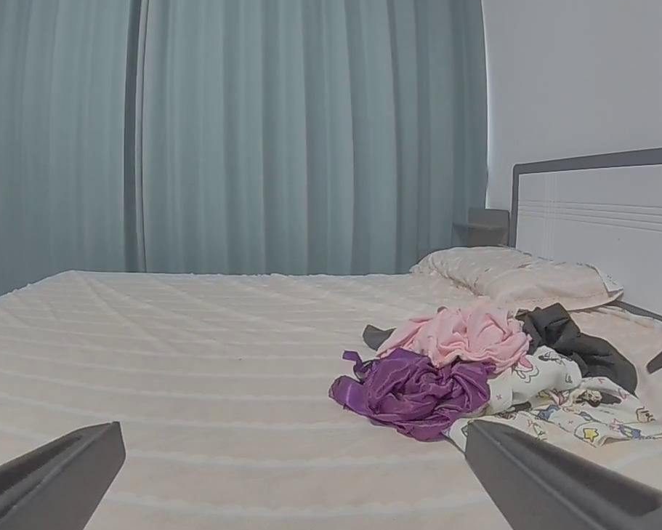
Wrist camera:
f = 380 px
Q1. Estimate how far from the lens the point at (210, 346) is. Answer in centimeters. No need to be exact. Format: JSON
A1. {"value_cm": 76}

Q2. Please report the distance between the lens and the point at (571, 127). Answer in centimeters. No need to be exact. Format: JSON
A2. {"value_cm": 119}

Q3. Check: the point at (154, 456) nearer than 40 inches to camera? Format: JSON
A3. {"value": true}

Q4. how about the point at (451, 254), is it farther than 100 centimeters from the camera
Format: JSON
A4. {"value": true}

